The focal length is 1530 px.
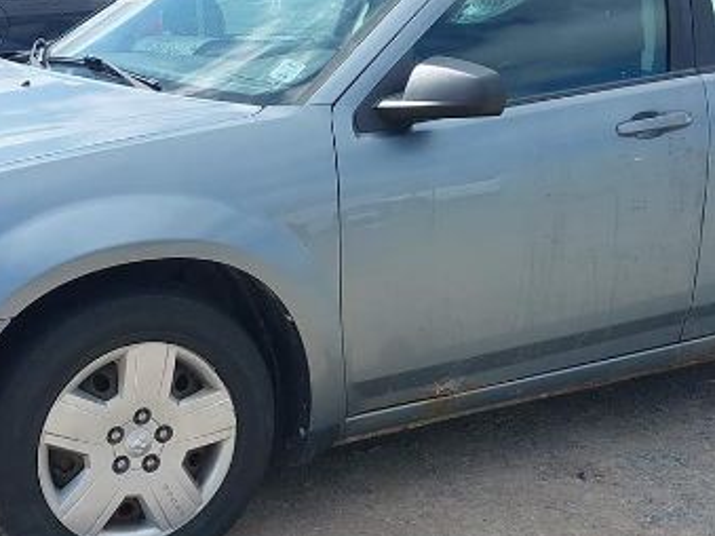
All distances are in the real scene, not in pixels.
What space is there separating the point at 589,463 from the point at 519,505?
0.41m

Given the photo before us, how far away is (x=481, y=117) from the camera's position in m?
4.05

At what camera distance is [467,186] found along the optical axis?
4.16m

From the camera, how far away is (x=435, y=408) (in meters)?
4.28

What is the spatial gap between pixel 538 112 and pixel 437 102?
53 centimetres

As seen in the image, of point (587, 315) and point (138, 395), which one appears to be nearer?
point (138, 395)

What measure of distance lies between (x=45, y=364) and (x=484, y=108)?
1284 mm

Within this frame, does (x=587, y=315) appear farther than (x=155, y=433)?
Yes

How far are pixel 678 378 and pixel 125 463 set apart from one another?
8.02ft

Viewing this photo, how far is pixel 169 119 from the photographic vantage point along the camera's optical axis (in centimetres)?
396

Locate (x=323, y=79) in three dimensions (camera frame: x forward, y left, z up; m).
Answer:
(4.09, 0.09, 0.50)

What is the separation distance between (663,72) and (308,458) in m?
1.61

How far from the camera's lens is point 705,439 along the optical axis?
4.91 meters

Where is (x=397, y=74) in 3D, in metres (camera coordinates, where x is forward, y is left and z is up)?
(4.11, -0.11, 0.52)

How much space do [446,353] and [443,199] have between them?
44cm

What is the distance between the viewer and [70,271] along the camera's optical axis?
3573mm

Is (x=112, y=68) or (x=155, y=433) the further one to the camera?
(x=112, y=68)

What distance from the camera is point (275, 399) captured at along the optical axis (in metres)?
4.08

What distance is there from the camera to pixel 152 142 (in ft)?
12.5

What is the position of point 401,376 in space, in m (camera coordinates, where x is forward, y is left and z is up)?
(4.17, -0.12, -0.30)

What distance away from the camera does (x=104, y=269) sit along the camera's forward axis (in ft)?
12.0
